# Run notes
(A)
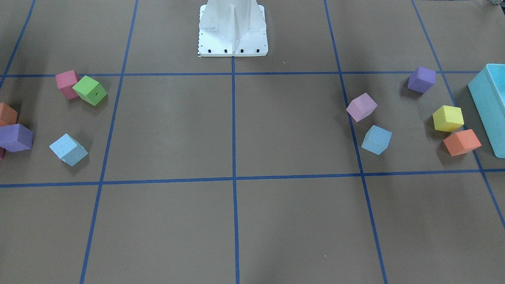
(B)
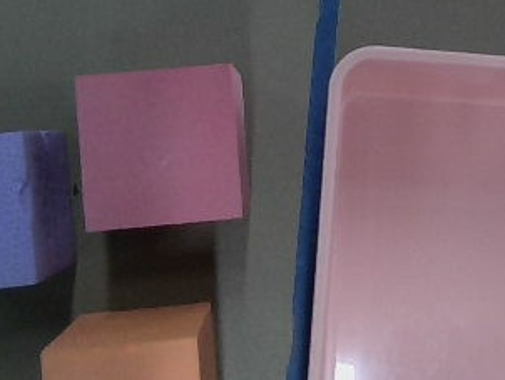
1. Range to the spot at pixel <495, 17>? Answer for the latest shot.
About 13.9 inches.
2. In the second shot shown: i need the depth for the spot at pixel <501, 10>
Its depth is about 13.9 inches.
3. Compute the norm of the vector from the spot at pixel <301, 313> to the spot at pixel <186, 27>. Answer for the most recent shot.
It comes to 5.7 inches.
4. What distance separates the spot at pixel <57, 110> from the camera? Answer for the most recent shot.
14.3 inches, roughly.
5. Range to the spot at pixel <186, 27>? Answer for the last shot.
Roughly 14.1 inches from the viewpoint.
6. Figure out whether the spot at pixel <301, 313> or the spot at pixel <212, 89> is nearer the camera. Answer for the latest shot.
Pretty sure it's the spot at pixel <212, 89>.
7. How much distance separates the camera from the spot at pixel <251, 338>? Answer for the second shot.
Approximately 14.6 inches.
